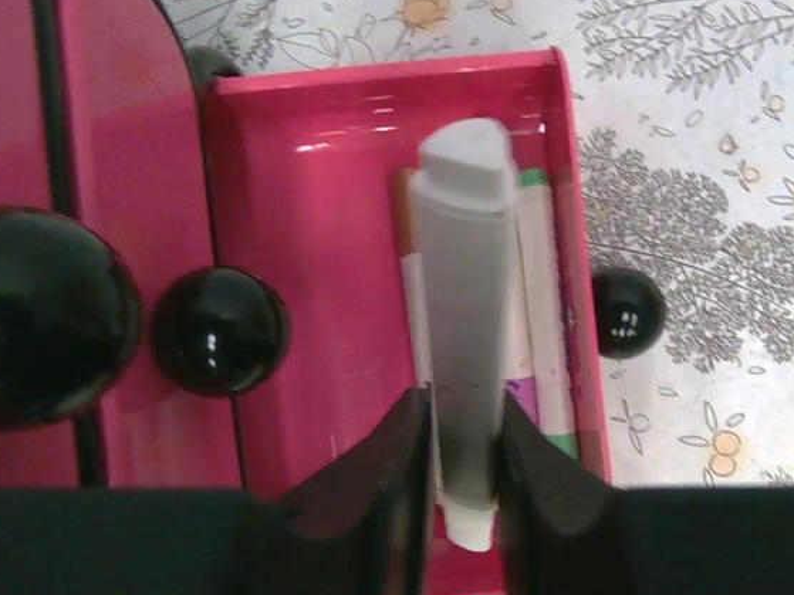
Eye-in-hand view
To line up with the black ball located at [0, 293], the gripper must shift left.
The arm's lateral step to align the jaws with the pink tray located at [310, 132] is 5.7cm to the left.
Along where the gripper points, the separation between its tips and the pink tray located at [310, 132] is 11.4cm.
